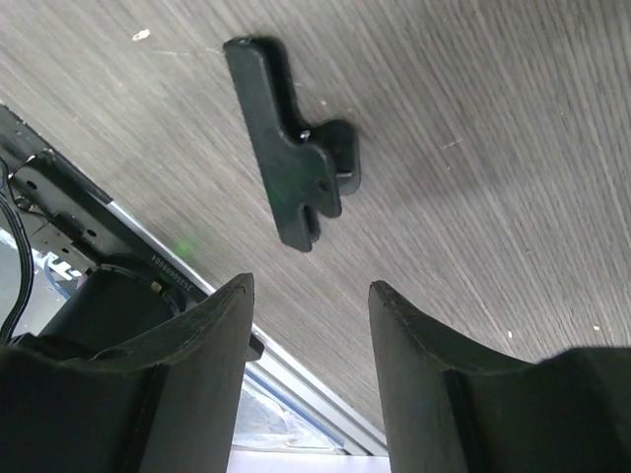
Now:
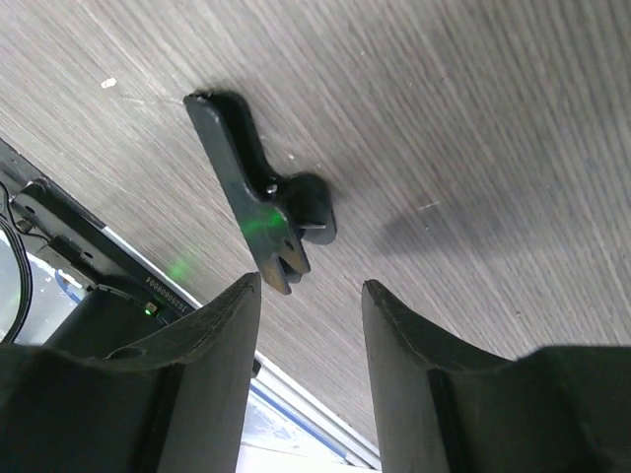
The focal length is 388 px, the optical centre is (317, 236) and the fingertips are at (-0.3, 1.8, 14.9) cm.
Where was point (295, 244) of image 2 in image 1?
[330, 182]
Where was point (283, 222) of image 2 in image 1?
[321, 160]
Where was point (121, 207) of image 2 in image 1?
[134, 176]
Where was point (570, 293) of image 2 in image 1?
[576, 223]
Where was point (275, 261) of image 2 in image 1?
[300, 213]
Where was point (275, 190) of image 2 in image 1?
[308, 135]
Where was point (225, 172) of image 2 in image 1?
[259, 119]
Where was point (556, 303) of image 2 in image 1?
[563, 235]
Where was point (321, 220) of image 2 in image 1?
[348, 167]
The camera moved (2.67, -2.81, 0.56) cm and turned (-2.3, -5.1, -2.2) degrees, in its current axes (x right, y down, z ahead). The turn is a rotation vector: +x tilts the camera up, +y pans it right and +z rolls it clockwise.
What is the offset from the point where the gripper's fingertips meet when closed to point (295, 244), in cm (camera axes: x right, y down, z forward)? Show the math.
In image 1: (330, 182)
Lens distortion: small
With the camera's turn undone = (330, 182) rotated by (2.3, 5.1, 2.2) degrees = (367, 167)
Shift in y = 167 − 244 = -77 px
Pixels from centre = 167 − 236 = -69 px
Depth = (focal length × move down − pixels from centre × move ahead) ÷ shift = (388 × (-2.81) − (-69) × 0.56) ÷ (-77) = (-1090.28 − (-38.64)) ÷ (-77) = -1051.64 ÷ (-77) = 13.7 cm
Right of the camera = (x − centre x) × depth ÷ focal length = (295 − 317) × 13.7 ÷ 388 = -0.8 cm
Down from the camera = (y − centre y) × depth ÷ focal length = (244 − 236) × 13.7 ÷ 388 = 0.3 cm
Offset = (right, down, depth) − fingertips = (-0.8, 0.3, 13.7) − (-0.3, 1.8, 14.9) = (-0.5, -1.5, -1.2) cm
Between the fingers? no
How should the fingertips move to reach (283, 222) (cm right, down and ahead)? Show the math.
In image 1: (321, 160)
Lens distortion: small
With the camera's turn undone = (321, 160) rotated by (2.3, 5.1, 2.2) degrees = (359, 144)
Shift in y = 144 − 222 = -78 px
Pixels from centre = 144 − 236 = -92 px
Depth = (focal length × move down − pixels from centre × move ahead) ÷ shift = (388 × (-2.81) − (-92) × 0.56) ÷ (-78) = (-1090.28 − (-51.52)) ÷ (-78) = -1038.76 ÷ (-78) = 13.3 cm
Right of the camera = (x − centre x) × depth ÷ focal length = (283 − 317) × 13.3 ÷ 388 = -1.2 cm
Down from the camera = (y − centre y) × depth ÷ focal length = (222 − 236) × 13.3 ÷ 388 = -0.5 cm
Offset = (right, down, depth) − fingertips = (-1.2, -0.5, 13.3) − (-0.3, 1.8, 14.9) = (-0.9, -2.3, -1.6) cm
Between the fingers? no
